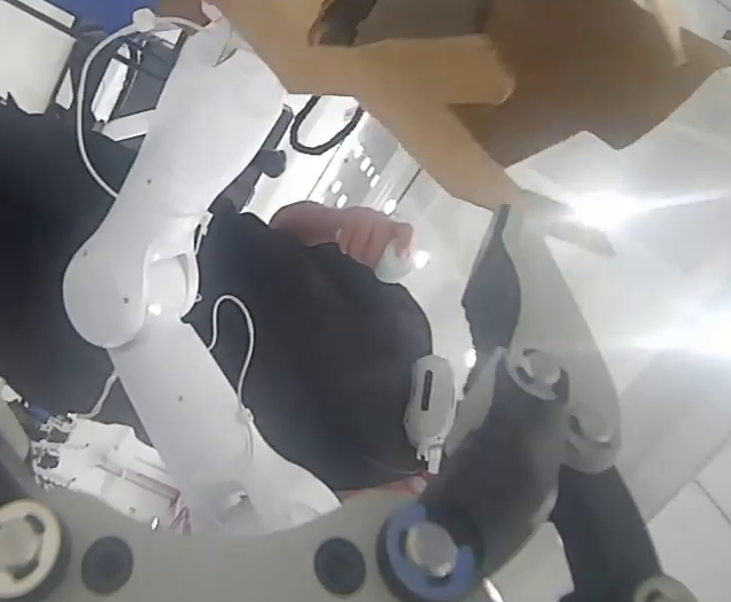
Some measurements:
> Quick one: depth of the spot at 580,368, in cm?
9.9cm.
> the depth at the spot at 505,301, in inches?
4.4in.
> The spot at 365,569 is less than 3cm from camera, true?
No.
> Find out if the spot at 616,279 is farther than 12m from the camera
No.
